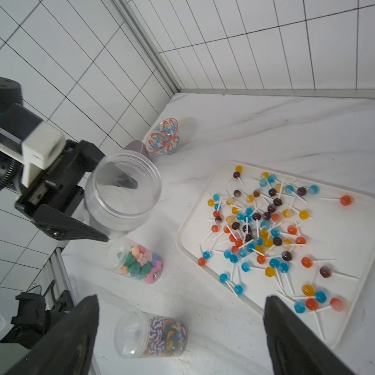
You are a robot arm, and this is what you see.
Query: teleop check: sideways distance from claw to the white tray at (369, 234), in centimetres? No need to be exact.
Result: 26 to the right
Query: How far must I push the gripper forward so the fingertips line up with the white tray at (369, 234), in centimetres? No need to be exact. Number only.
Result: 17
